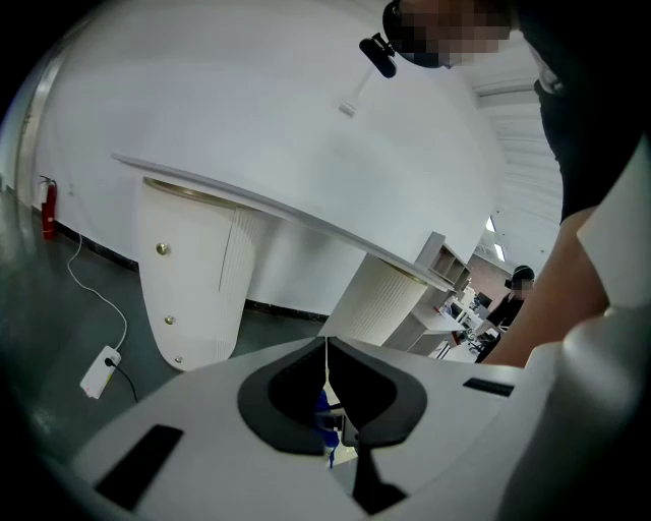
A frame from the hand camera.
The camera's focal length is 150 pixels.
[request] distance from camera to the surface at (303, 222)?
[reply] 28.5 centimeters
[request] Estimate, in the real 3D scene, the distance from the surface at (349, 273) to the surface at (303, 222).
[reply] 80.3 centimeters
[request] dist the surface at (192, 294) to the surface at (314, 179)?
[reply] 72.0 centimeters
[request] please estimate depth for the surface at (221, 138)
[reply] 52.7 centimeters
